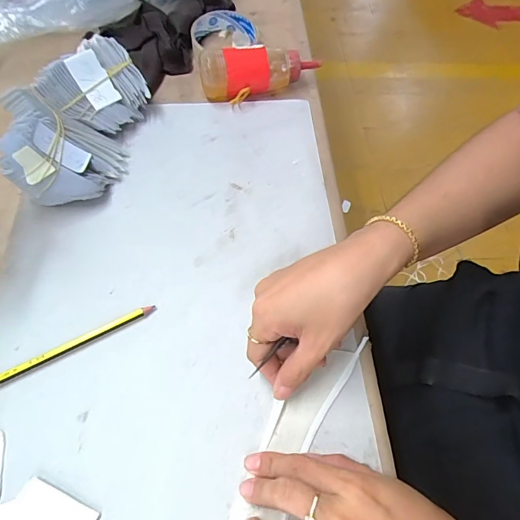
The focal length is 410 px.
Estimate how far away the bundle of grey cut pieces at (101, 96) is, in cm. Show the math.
Edges: (83, 40), (139, 121)
Real span ≈ 10.4 cm
Apparent span = sqrt((139 - 83)^2 + (121 - 40)^2) = 98 px
Distance from the camera = focal length * real span / apparent span = 410 * 10.4 / 98 = 43.5 cm
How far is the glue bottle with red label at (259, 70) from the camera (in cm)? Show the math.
Edges: (200, 75), (320, 65)
Real span ≈ 14.1 cm
Apparent span = sqrt((320 - 200)^2 + (75 - 65)^2) = 120 px
Distance from the camera = focal length * real span / apparent span = 410 * 14.1 / 120 = 48.2 cm
